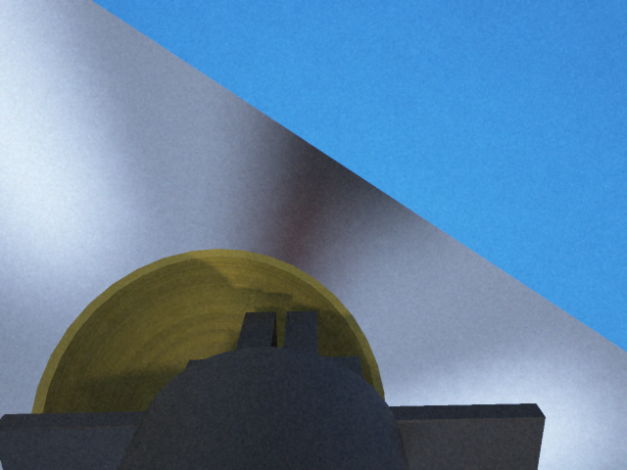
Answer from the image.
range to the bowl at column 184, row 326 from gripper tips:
40 mm.
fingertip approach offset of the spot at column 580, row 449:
11 mm.
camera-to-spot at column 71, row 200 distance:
207 mm.
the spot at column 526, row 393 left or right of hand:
Right.
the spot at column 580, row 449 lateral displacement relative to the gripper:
117 mm right.
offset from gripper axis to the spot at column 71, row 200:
90 mm left and 36 mm up.
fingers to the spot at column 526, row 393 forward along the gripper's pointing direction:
24 mm.
